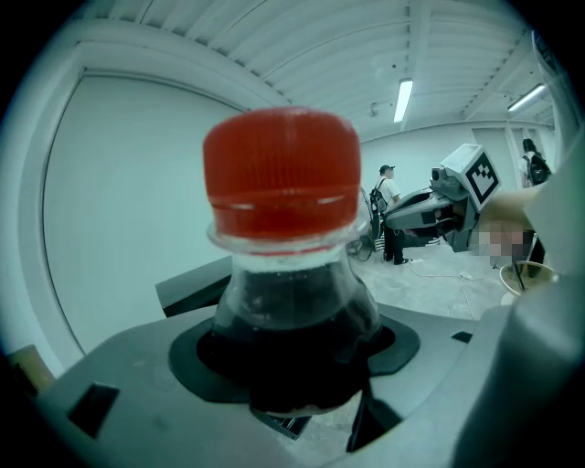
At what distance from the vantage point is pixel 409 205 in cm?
20.9

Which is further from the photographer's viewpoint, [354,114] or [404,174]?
[404,174]

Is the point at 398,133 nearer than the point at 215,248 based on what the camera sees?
No

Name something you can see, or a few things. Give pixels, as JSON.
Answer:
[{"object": "red cap", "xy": [281, 169]}]

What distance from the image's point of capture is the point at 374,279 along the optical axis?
5.868 feet

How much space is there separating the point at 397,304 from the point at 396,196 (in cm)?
151.3

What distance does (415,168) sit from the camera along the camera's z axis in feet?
7.724

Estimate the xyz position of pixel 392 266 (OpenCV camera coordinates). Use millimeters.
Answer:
(1604, 532, 1937)

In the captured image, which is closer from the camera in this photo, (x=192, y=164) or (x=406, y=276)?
(x=192, y=164)

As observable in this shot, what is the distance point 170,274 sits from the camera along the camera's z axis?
60.4 cm

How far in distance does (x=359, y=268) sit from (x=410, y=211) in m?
2.335

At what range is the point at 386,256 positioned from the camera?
7.060 feet

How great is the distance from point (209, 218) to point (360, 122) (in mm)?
3175

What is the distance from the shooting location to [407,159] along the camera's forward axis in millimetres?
2405

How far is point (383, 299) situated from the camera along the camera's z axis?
4.437 ft

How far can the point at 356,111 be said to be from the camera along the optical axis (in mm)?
1862

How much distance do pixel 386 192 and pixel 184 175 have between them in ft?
7.966

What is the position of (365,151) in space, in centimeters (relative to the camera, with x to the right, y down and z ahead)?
(174.3, -202.6, 286.5)
